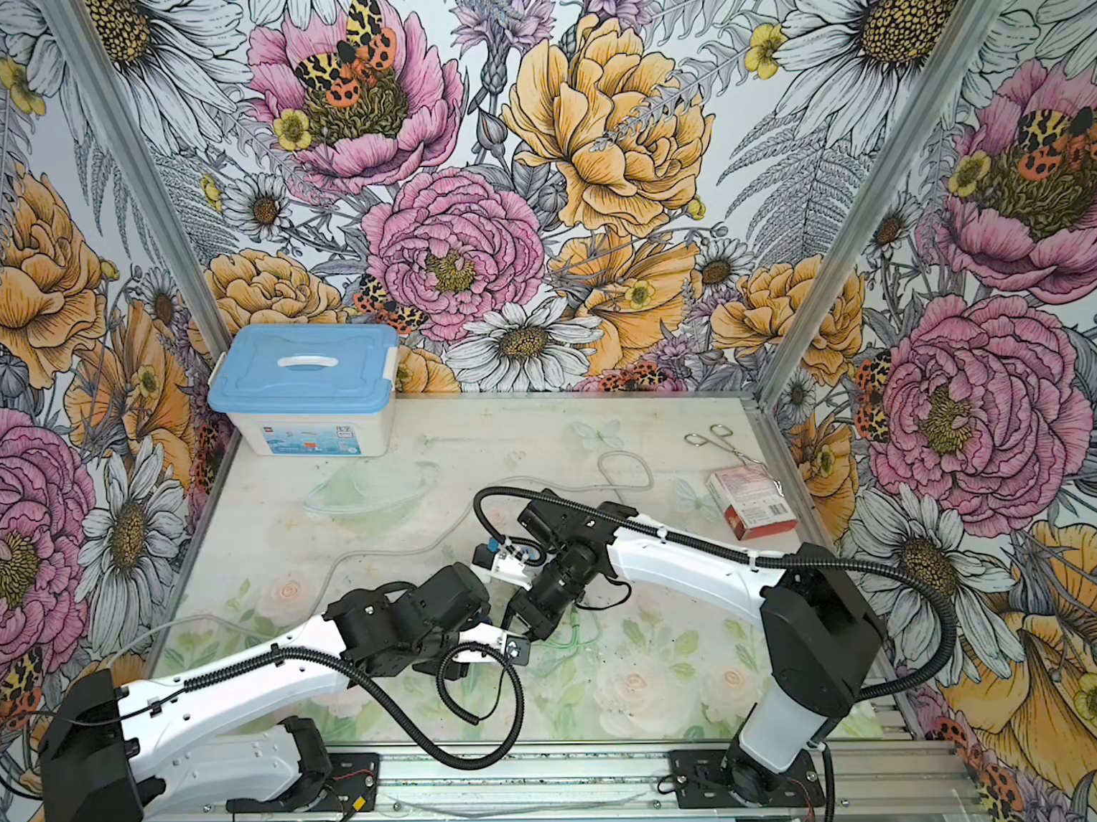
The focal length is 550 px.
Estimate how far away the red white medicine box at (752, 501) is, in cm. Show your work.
True span ≈ 13.9 cm
Opposite edges: (735, 468), (768, 534)
Span in the image = sqrt((768 - 735)^2 + (534 - 468)^2) = 74 px
Depth = focal length * true span / span in the image = 550 * 13.9 / 74 = 103.3 cm
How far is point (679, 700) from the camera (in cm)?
83.0
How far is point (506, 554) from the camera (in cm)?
75.8
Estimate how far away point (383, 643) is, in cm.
52.7
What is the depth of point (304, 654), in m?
0.49
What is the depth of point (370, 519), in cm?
103.1
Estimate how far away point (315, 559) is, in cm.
98.1
